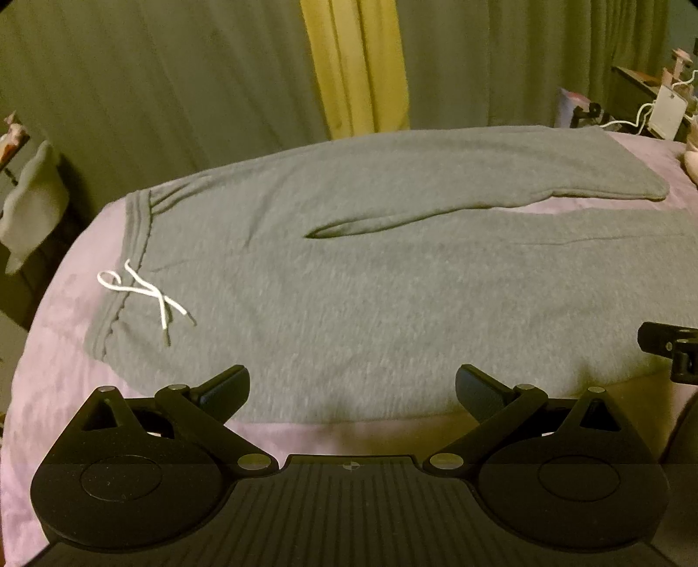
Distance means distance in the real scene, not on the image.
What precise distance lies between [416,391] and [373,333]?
7.0 cm

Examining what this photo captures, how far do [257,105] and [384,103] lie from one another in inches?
20.14

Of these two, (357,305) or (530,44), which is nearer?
(357,305)

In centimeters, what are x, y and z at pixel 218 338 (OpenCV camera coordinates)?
(-15.0, 5.2, 33.2)

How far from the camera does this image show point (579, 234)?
1.122 feet

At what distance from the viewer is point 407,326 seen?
306mm

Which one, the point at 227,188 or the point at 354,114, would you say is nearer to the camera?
the point at 227,188

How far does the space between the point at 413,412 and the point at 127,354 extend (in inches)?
13.02

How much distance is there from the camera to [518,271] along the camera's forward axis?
1.054 ft

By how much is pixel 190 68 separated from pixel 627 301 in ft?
4.604

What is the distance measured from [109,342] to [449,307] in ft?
1.353

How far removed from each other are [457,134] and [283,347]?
0.409m

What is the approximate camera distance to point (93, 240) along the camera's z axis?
52.7 centimetres

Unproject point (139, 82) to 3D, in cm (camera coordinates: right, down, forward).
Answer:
(-84.8, -81.5, 87.5)

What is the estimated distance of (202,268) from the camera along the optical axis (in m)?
0.392

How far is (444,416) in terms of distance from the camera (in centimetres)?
25.0

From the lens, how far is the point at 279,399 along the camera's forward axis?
0.279 metres

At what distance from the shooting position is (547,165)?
422mm

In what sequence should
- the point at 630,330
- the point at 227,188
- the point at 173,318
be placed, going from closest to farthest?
the point at 630,330
the point at 173,318
the point at 227,188

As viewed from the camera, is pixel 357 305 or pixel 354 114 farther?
pixel 354 114

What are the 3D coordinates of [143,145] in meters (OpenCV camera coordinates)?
(-0.932, -0.633, 1.109)

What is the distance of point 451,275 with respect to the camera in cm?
33.0

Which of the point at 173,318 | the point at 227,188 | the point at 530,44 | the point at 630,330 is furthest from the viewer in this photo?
the point at 530,44
